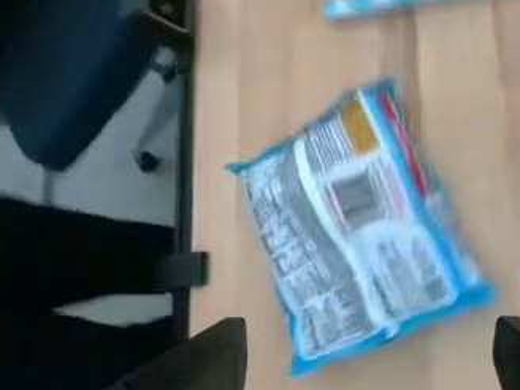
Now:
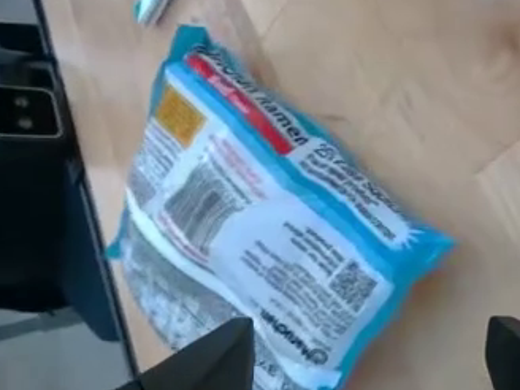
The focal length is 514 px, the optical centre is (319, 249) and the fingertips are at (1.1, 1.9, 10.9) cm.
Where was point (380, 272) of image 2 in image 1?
[452, 290]
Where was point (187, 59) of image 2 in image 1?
[379, 98]
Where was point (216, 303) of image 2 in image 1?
[334, 255]
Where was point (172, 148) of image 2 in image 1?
[346, 148]
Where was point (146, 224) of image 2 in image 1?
[312, 186]
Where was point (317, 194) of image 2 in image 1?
[434, 231]
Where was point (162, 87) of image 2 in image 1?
[351, 101]
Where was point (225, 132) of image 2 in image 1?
[390, 162]
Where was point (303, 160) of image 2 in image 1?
[432, 208]
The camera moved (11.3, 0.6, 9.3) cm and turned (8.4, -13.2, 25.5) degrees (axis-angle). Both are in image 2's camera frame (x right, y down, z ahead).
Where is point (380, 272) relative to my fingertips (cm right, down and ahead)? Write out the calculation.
In image 1: (452, 290)
Lens distortion: small
Corrected for the turn = (452, 290) rotated by (-8.4, 13.2, -25.5) degrees = (611, 276)
Shift in x = 611 - 380 = 231 px
Pixels from centre = 611 - 319 = 292 px
Depth = (focal length × move right - pixels from centre × move ahead) / shift = (514 × 11.3 - 292 × 9.3) / 231 = (5808.2 - 2715.6) / 231 = 3092.6 / 231 = 13.4 cm
Right of the camera = (x - centre x) × depth / focal length = (380 - 319) × 13.4 / 514 = 1.6 cm
Down from the camera = (y - centre y) × depth / focal length = (272 - 249) × 13.4 / 514 = 0.6 cm
Offset = (right, down, depth) - fingertips = (1.6, 0.6, 13.4) - (1.1, 1.9, 10.9) = (0.5, -1.3, 2.5) cm
Between the fingers? no
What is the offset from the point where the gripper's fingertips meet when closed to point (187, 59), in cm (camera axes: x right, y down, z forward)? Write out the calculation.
In image 1: (379, 98)
Lens distortion: small
Corrected for the turn = (379, 98) rotated by (-8.4, 13.2, -25.5) degrees = (440, 134)
Shift in x = 440 - 187 = 253 px
Pixels from centre = 440 - 319 = 121 px
Depth = (focal length × move right - pixels from centre × move ahead) / shift = (514 × 11.3 - 121 × 9.3) / 253 = (5808.2 - 1125.3) / 253 = 4682.9 / 253 = 18.5 cm
Right of the camera = (x - centre x) × depth / focal length = (187 - 319) × 18.5 / 514 = -4.8 cm
Down from the camera = (y - centre y) × depth / focal length = (59 - 249) × 18.5 / 514 = -6.8 cm
Offset = (right, down, depth) - fingertips = (-4.8, -6.8, 18.5) - (1.1, 1.9, 10.9) = (-5.9, -8.7, 7.6) cm
Between the fingers? no
